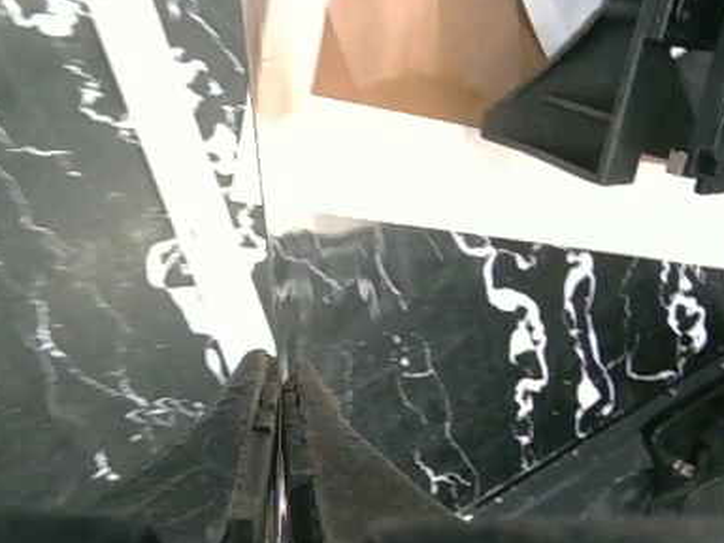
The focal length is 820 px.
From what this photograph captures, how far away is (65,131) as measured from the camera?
0.31 metres

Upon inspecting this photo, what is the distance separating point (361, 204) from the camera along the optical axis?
37.9cm

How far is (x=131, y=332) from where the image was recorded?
348mm

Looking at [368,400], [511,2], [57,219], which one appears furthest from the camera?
[368,400]

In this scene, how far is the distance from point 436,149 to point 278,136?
79 mm

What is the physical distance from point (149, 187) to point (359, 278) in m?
0.11

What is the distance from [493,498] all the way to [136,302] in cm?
23.9

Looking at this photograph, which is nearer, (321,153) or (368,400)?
(321,153)

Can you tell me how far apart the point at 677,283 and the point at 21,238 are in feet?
1.17

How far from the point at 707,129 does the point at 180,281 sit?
21.5cm

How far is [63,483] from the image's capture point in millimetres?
353

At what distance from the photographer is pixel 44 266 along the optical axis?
1.063 feet

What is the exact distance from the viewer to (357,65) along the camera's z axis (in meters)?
0.36

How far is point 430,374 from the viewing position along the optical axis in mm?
423

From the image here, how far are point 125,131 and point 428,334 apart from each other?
0.597 feet

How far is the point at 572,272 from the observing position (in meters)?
0.45

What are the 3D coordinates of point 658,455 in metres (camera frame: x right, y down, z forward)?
(0.177, 0.110, 0.504)

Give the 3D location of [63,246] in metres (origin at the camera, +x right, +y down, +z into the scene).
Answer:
(-0.123, -0.010, 0.325)

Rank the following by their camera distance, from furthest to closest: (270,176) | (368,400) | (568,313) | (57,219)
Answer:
(568,313)
(368,400)
(270,176)
(57,219)

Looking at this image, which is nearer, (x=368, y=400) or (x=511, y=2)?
(x=511, y=2)

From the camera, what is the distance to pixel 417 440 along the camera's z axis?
1.416 ft

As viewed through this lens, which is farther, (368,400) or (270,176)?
(368,400)

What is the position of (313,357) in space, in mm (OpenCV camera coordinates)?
(-24, 41, 391)
